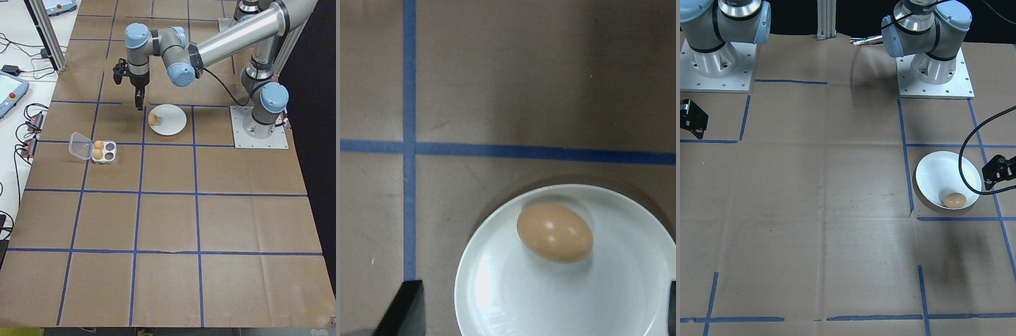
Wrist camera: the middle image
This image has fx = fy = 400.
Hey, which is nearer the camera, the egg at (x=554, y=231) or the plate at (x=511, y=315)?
egg
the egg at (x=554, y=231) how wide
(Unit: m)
0.06
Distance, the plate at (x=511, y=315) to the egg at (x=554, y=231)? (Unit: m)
0.10
